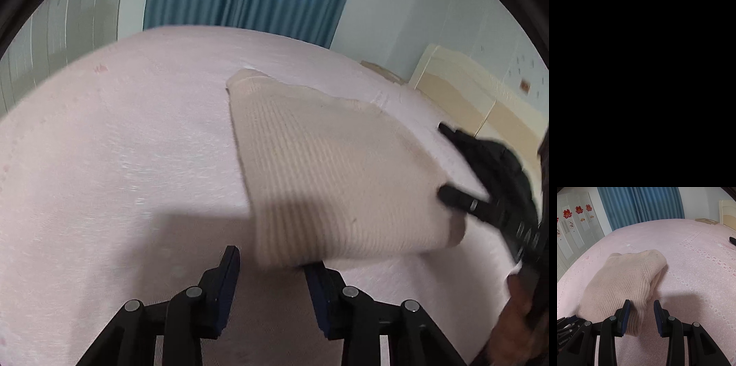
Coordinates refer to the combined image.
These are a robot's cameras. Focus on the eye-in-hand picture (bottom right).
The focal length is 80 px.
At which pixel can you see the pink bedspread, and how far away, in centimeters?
(702,283), 18.5 centimeters

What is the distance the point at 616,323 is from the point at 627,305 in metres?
0.031

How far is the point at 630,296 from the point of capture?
140 millimetres

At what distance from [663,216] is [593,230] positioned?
1.798m

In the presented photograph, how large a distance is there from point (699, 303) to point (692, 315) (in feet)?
0.113

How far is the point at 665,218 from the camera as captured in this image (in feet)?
5.380

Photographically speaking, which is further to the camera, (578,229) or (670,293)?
(578,229)

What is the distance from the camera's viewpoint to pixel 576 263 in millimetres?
589

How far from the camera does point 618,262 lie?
10.03 inches

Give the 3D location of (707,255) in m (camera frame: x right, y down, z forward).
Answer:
(0.243, -0.086, 0.266)

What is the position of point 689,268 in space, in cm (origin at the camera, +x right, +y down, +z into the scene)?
(13.3, -2.6, 23.5)

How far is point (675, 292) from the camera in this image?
0.612 ft

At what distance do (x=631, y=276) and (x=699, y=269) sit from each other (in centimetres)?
19.9

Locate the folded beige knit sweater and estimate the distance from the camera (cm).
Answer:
(624, 282), 16.8 cm

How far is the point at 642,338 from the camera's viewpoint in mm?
122

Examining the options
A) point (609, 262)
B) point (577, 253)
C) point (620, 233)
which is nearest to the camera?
point (609, 262)

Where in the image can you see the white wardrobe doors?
[558,242]

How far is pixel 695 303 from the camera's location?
0.154 m

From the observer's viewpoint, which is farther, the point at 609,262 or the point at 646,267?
the point at 609,262

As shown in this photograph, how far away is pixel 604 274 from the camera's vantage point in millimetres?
215
